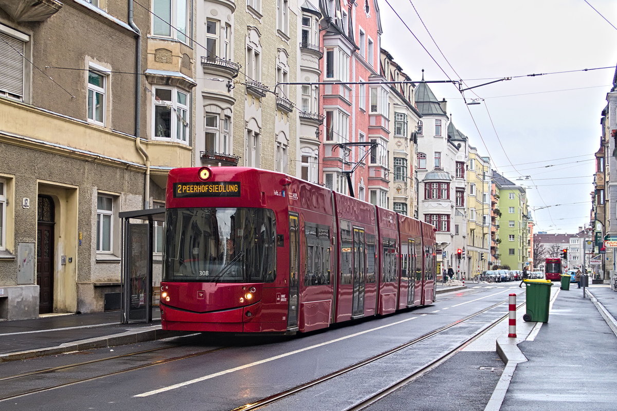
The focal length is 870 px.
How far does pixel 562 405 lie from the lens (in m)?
9.15

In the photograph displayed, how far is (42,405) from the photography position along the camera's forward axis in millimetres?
8852

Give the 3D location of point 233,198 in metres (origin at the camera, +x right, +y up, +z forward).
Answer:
(-1.37, 0.14, 15.79)

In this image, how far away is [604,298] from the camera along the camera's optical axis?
139ft

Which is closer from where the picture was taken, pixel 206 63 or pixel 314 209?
pixel 314 209

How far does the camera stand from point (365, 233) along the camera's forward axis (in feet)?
75.2

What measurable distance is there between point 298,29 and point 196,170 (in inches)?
984

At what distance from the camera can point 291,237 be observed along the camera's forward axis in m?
16.6

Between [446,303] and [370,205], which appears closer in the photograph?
[370,205]

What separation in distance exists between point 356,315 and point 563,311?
10382mm

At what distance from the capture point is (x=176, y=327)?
15.7 m

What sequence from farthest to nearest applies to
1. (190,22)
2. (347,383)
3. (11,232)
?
(190,22) → (11,232) → (347,383)

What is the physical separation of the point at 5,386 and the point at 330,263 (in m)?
9.96

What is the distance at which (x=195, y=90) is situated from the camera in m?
28.4

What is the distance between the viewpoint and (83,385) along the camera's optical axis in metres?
10.3

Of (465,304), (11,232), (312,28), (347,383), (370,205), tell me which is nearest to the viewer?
(347,383)

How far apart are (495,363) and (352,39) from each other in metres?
37.2

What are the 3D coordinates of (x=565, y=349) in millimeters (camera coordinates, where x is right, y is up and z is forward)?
(4582, -2559, 15461)

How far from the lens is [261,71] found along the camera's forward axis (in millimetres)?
34812

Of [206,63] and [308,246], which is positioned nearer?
[308,246]

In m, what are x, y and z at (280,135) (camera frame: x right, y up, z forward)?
(-1.19, 3.01, 37.50)

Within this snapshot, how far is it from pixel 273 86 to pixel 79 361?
2461cm

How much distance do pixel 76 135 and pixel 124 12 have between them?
465 centimetres
